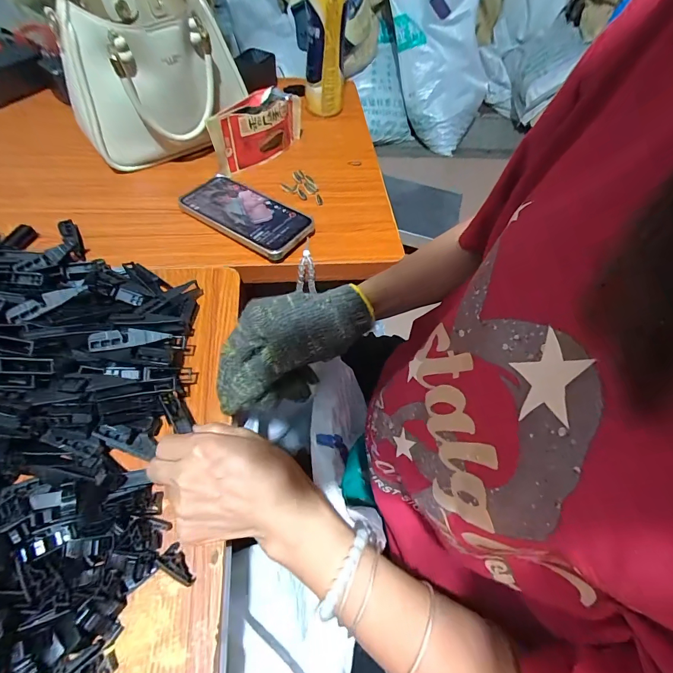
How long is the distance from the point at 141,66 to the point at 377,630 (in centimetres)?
57.7

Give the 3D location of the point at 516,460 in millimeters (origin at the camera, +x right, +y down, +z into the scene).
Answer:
(78, 54, 156)

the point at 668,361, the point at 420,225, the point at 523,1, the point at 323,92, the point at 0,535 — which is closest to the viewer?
the point at 668,361

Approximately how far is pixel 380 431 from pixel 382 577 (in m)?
0.091

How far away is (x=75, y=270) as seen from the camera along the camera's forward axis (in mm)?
360

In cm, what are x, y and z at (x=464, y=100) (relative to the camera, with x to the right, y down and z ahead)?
(54.5, -100.1, 153.0)

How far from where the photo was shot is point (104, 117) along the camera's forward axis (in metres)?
0.442

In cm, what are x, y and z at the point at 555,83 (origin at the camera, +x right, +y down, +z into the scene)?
(97.6, -112.4, 160.4)

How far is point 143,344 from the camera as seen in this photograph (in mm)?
305

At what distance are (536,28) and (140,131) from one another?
2139mm

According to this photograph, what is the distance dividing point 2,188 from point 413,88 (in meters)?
1.510

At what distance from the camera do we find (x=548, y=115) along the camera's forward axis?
19.8 centimetres

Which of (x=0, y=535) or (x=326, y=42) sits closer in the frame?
(x=0, y=535)

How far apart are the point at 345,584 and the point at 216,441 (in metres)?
0.122

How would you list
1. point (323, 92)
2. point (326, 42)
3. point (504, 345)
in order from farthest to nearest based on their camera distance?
1. point (323, 92)
2. point (326, 42)
3. point (504, 345)

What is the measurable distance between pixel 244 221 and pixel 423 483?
1.179ft

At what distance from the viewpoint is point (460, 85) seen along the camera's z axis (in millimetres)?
1499

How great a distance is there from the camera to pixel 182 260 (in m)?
0.424

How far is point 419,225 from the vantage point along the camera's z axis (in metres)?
1.161

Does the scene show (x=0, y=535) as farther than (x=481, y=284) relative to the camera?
Yes

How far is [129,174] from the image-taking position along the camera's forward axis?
0.495 meters

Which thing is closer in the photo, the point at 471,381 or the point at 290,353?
the point at 471,381

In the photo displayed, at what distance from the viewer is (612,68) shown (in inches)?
6.35
